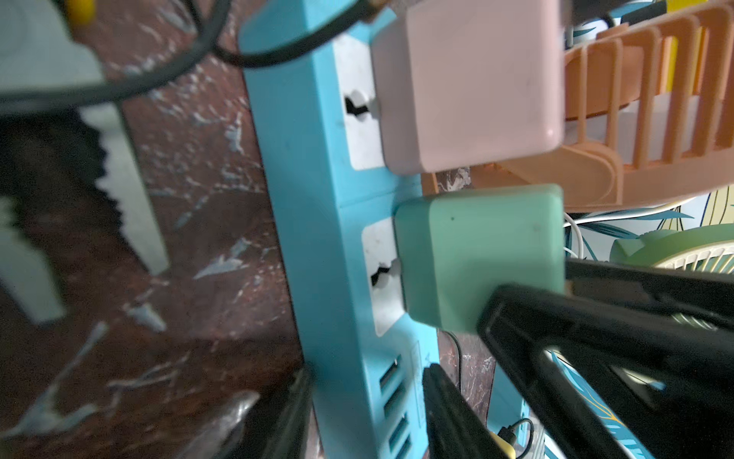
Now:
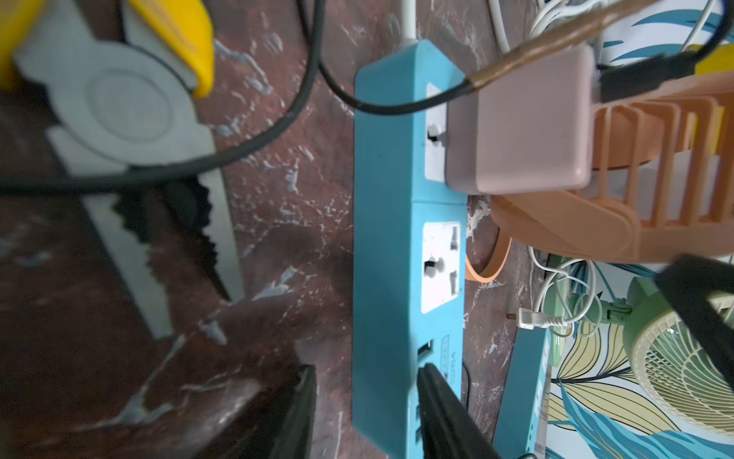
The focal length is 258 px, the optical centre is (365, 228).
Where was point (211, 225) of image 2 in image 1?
[109, 177]
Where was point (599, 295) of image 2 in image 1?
[584, 260]
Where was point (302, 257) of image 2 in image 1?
[256, 228]
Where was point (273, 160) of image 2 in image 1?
[207, 112]
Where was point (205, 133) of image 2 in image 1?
[86, 57]
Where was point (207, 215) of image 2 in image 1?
[101, 165]
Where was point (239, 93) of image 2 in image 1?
[151, 28]
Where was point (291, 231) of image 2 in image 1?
[239, 198]
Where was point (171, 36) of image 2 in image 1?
out of view
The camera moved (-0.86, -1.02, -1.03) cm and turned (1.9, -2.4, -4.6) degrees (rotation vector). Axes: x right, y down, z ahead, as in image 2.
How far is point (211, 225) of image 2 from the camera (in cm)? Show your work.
In image 1: (109, 177)
Lens distortion: small
Without the rotation = (109, 177) rotated by (-1.9, 2.4, 4.6) degrees = (136, 169)
Shift in x = 136 - 211 = -75 px
Pixels from centre = 136 - 365 = -229 px
Depth = (focal length * move right - pixels from centre * move ahead) / shift = (258 * (-0.86) - (-229) * (-1.03)) / (-75) = (-221.88 - 235.87) / (-75) = -457.75 / (-75) = 6.1 cm
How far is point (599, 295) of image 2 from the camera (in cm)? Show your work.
In image 1: (584, 260)
Lens distortion: small
Without the rotation = (584, 260) rotated by (-1.9, 2.4, 4.6) degrees = (601, 289)
Shift in y = 289 - 295 = -6 px, too small to triangulate
Estimated depth: about 60.6 cm
